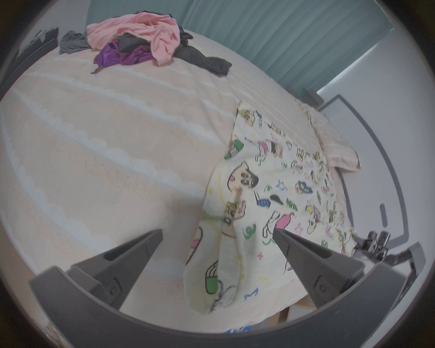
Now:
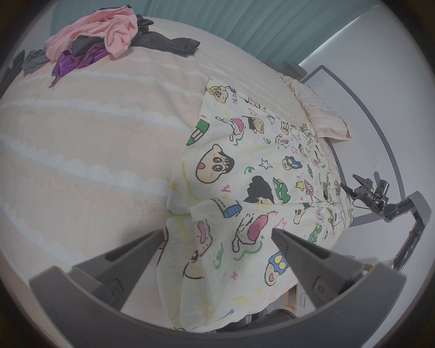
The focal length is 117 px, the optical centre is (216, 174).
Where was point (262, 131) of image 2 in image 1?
[281, 155]
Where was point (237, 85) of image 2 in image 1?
[262, 109]
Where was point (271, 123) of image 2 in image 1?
[288, 148]
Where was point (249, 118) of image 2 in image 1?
[271, 142]
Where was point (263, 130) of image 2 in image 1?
[282, 155]
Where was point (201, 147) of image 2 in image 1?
[233, 162]
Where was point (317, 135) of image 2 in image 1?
[328, 164]
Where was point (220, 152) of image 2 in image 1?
[247, 169]
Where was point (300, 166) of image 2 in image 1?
[311, 191]
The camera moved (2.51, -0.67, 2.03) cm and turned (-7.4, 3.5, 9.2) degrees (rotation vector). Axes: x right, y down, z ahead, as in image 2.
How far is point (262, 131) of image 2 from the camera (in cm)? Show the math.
In image 1: (281, 155)
Lens distortion: too large to triangulate
Depth by eye ≈ 21.5 cm
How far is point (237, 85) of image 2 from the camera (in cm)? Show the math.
In image 1: (262, 109)
Lens distortion: too large to triangulate
Depth by eye ≈ 25.2 cm
